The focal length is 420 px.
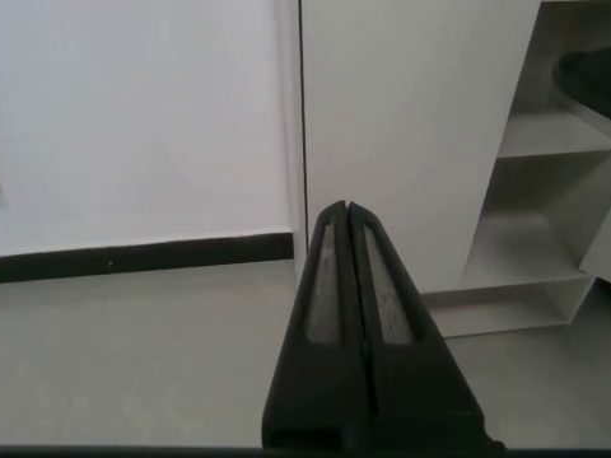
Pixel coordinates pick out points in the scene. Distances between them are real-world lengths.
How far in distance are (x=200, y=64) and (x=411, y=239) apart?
39.1cm

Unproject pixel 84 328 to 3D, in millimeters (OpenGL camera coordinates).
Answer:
(-373, -169, -701)

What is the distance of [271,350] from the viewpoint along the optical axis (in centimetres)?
66.9

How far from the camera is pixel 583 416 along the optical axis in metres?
0.587

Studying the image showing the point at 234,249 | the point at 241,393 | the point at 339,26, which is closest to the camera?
the point at 339,26

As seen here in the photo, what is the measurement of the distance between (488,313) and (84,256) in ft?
2.375

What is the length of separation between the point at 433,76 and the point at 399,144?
7.5 centimetres

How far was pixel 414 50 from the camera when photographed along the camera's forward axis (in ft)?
1.275

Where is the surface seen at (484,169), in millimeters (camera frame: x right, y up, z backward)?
(208, 69, -477)

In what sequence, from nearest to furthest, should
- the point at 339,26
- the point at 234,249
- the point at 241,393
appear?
the point at 339,26 < the point at 241,393 < the point at 234,249

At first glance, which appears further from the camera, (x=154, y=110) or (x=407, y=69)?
(x=154, y=110)

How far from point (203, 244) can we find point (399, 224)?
1.296 feet

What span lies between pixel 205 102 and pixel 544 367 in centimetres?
67.7

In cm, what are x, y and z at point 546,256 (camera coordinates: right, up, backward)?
(38.8, -4.4, -65.3)

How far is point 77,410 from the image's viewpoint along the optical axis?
60.7 centimetres

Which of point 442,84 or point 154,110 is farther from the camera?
point 154,110

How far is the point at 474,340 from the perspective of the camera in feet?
2.258

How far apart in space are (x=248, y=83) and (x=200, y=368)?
0.446m

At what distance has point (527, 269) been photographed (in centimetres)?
64.1

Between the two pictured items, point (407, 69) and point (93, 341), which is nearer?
point (407, 69)

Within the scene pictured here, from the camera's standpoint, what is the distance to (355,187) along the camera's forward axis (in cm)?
47.1

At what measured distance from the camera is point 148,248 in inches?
29.63

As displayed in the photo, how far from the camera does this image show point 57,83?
1.958 ft
